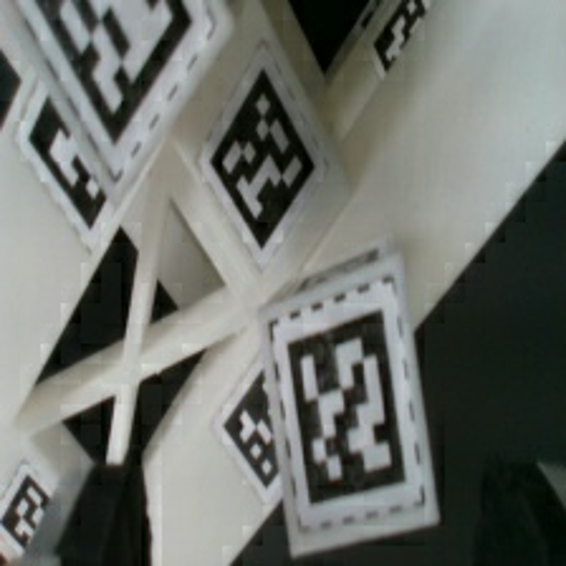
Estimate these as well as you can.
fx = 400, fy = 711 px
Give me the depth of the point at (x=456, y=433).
The point at (x=456, y=433) appears at a camera distance of 25.0 cm.
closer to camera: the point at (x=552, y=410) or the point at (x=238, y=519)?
Measured from the camera, the closer of the point at (x=552, y=410) and the point at (x=238, y=519) is the point at (x=238, y=519).
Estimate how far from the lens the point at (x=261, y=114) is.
The camera sees the point at (x=261, y=114) at a depth of 10.2 cm.
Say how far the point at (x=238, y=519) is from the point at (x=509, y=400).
A straight line from the point at (x=238, y=519) to the point at (x=509, y=400) would be 18.6 cm long.
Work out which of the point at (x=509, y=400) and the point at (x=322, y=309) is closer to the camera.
Looking at the point at (x=509, y=400) and the point at (x=322, y=309), the camera sits closer to the point at (x=322, y=309).
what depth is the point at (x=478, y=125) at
Relative to the camera, the point at (x=478, y=125) sits at a depth of 10.7 cm.
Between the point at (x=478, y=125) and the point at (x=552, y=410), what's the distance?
The vector from the point at (x=478, y=125) to the point at (x=552, y=410) has a length of 19.0 cm.
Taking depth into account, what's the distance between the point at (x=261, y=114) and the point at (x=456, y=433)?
The distance from the point at (x=261, y=114) to the point at (x=456, y=433) is 20.1 cm.
